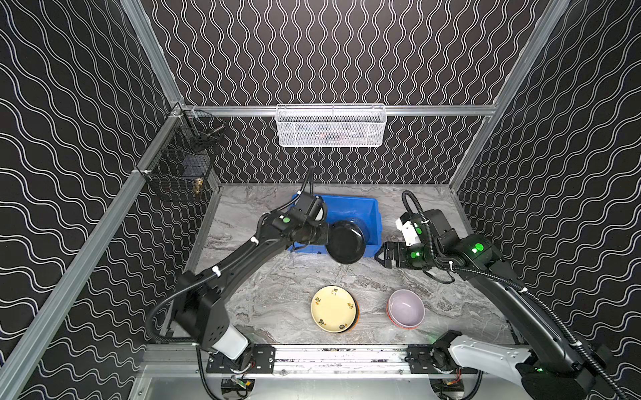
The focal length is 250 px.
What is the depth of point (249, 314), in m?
0.846
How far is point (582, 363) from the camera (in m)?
0.376
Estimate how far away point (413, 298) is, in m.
0.805
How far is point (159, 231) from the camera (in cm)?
84.0
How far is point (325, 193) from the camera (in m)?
1.198
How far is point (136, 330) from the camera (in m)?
0.733
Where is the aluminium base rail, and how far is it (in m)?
(269, 361), 0.750 m
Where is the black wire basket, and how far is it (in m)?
(180, 169), 0.952 m
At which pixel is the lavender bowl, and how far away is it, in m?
(405, 308), 0.831 m
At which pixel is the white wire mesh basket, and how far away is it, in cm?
(329, 125), 61.6 cm
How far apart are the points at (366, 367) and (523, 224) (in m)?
0.678
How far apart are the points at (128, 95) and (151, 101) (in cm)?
11.0
